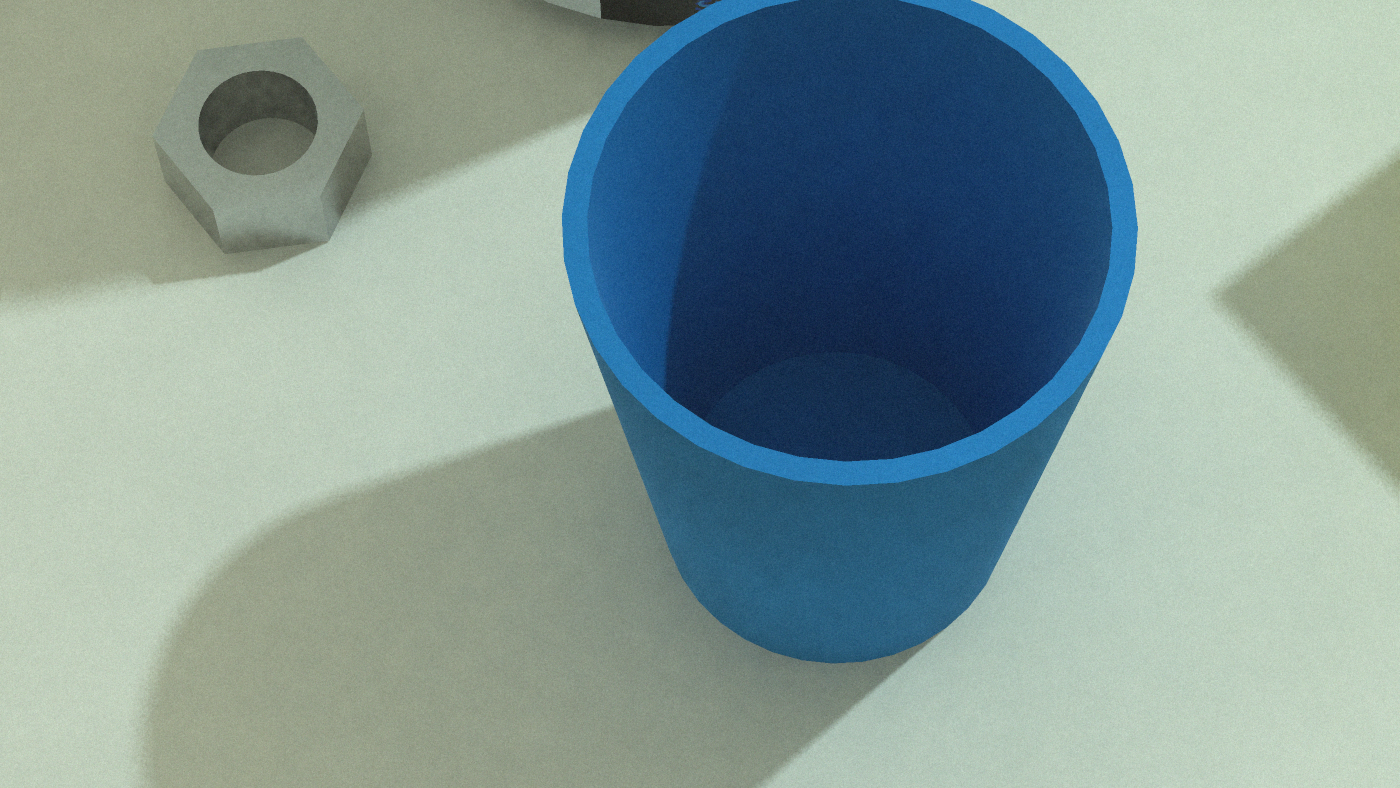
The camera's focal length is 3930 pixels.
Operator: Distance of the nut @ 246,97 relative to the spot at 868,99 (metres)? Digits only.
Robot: 0.107
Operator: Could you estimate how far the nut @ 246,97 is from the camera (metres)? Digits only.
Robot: 0.556
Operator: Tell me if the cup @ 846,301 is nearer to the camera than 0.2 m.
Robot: No.
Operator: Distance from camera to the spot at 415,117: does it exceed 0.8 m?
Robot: No.
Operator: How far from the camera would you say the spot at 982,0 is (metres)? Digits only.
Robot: 0.570
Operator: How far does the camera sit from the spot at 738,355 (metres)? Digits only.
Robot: 0.534
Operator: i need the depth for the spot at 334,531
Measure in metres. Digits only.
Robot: 0.535
